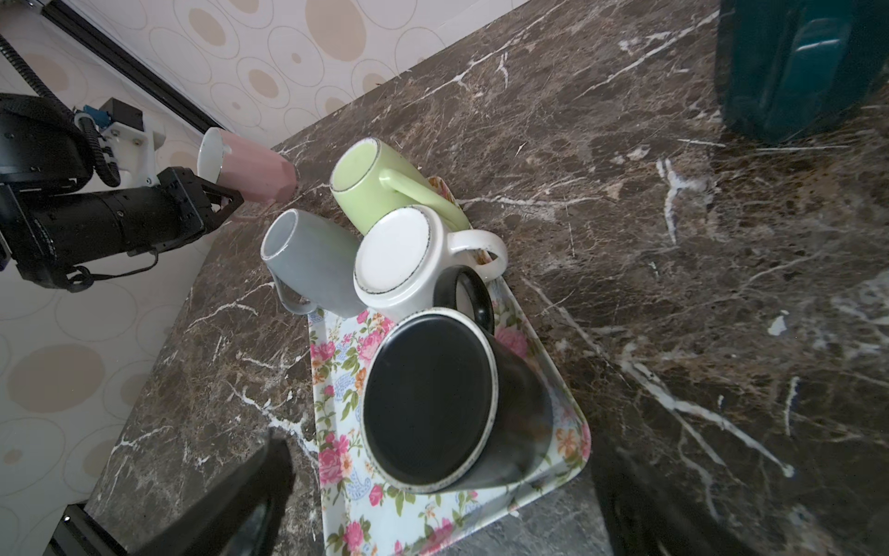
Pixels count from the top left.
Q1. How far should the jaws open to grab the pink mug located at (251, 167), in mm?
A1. Best guess: 70 millimetres.

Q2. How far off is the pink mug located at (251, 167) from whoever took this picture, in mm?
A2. I'd say 438 millimetres.

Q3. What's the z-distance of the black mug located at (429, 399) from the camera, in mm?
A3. Roughly 147 millimetres.

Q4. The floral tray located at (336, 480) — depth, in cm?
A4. The depth is 26.4 centimetres.

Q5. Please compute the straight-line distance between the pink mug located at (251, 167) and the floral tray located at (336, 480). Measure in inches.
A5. That's roughly 15.6 inches.

